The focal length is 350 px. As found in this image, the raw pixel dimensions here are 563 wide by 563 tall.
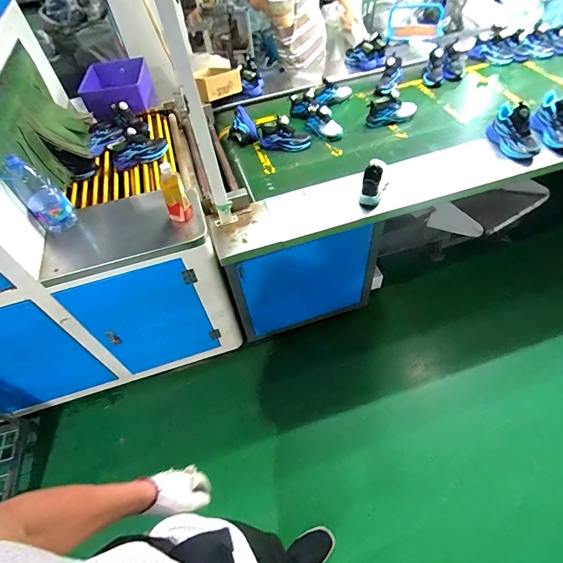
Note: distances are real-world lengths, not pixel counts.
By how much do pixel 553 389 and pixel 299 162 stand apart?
1436 mm

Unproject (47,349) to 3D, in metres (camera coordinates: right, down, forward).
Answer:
(-0.851, 0.247, 1.245)

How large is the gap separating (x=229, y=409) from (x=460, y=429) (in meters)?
0.957

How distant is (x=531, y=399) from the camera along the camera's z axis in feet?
4.755

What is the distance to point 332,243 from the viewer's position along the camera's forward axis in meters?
1.205

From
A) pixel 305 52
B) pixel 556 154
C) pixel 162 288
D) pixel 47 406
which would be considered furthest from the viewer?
pixel 305 52

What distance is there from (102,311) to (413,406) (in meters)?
1.225

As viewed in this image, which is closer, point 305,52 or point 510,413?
point 510,413

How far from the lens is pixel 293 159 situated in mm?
1457

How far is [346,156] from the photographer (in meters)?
1.464

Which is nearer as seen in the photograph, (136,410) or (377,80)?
(136,410)

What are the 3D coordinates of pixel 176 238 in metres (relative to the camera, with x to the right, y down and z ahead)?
(-0.326, -0.133, 1.067)

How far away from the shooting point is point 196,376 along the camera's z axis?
1.562 metres

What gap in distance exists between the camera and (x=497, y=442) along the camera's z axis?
1369 millimetres

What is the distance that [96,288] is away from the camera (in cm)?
107.5

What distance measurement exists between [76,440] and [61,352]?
0.471m

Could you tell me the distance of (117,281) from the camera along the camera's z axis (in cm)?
107.4

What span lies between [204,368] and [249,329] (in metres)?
0.299

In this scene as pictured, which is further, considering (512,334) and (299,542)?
(512,334)

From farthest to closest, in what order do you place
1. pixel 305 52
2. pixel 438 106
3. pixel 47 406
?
pixel 305 52, pixel 438 106, pixel 47 406

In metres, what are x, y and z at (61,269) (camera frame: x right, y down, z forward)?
(-0.639, -0.035, 1.000)

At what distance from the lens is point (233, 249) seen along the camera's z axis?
1.138 meters

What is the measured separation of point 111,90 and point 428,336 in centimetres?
174.2
